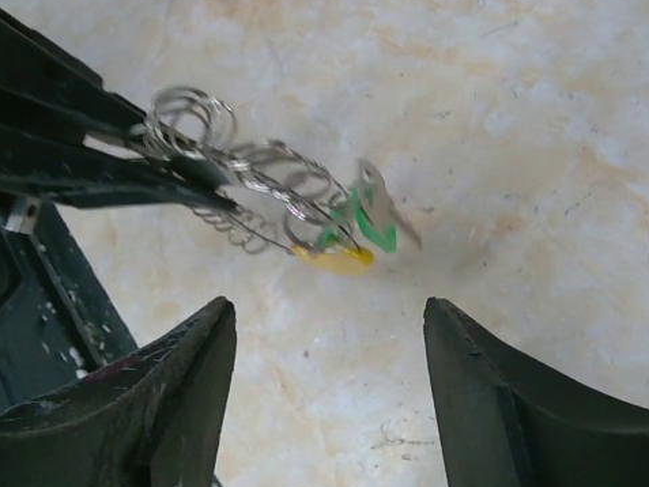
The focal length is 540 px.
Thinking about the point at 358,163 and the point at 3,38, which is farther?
the point at 358,163

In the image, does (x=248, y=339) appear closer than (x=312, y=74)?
Yes

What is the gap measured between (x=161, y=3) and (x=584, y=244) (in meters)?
0.348

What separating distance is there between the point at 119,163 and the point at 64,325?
0.227m

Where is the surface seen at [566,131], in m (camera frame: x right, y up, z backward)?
(0.119, 0.055, -0.255)

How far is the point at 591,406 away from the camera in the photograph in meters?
0.074

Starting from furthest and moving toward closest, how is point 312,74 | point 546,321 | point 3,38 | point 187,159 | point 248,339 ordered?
point 312,74 → point 248,339 → point 546,321 → point 187,159 → point 3,38

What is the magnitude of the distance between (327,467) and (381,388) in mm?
49

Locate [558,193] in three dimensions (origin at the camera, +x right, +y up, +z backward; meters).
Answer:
(0.112, 0.024, -0.250)

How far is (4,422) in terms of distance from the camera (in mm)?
64

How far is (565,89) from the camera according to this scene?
259 mm

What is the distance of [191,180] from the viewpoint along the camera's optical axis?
212 millimetres

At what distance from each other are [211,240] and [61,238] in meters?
0.159

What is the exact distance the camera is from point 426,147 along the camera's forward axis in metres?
0.286

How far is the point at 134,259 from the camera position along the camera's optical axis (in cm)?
36.1

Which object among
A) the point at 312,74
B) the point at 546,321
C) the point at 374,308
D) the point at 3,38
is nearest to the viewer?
the point at 3,38

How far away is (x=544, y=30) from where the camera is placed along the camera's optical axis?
0.271 metres

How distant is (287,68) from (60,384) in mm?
257

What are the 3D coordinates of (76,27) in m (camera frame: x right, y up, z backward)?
(-0.207, 0.180, -0.447)

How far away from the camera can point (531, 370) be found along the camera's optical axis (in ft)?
0.301

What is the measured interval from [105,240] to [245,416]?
0.547ft

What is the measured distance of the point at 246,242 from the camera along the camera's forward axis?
0.318 metres

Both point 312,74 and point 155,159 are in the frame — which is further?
point 312,74
